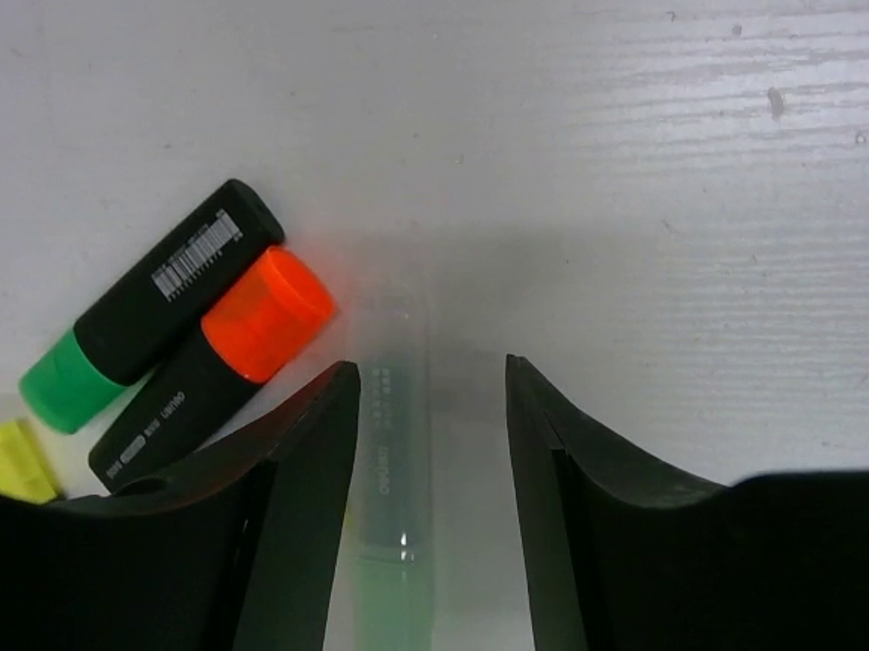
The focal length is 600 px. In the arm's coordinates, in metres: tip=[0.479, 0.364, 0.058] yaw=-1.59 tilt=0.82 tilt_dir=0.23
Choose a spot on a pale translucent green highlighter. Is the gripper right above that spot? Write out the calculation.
Pale translucent green highlighter: pixel (394, 448)
Where the gripper would land: (452, 356)
Gap right in the picture: about -0.018 m
Gap up in the picture: about -0.029 m
Picture right, in the arm's axes = (cos(yaw), sin(yaw)) = (cos(-1.59), sin(-1.59)) = (-0.019, -1.000)
Picture up, in the arm's axes = (-sin(yaw), cos(yaw)) = (1.000, -0.019)
Move = gap right * picture right + gap up * picture up = -0.018 * (-0.019, -1.000) + (-0.029) * (1.000, -0.019) = (-0.029, 0.019) m
New position = tip + move = (0.479, 0.364) + (-0.029, 0.019) = (0.450, 0.383) m
Distance to move = sqrt((-0.029)^2 + 0.019^2) = 0.035 m
Lined up (within 0.02 m)? 0.035 >= 0.02, so no
